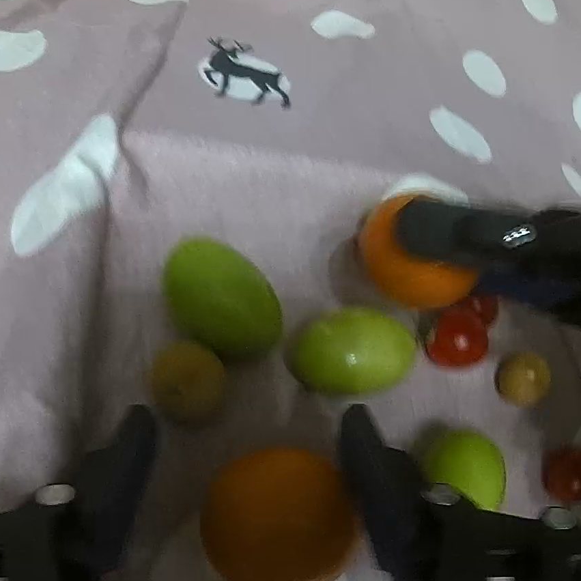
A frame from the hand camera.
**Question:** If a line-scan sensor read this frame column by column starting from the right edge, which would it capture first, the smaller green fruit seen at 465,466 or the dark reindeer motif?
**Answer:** The smaller green fruit.

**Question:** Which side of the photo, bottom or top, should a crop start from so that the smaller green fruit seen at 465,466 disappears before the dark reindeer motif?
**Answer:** Bottom.

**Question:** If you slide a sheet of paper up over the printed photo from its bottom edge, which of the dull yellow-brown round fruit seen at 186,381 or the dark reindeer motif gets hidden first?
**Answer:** The dull yellow-brown round fruit.

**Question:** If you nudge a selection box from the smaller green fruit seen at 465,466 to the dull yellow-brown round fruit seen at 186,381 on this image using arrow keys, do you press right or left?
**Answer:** Left.

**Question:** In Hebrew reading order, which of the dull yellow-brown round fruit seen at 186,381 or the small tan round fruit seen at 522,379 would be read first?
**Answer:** The small tan round fruit.

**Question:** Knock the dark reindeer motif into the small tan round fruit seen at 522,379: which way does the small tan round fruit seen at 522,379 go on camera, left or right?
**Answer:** Right.

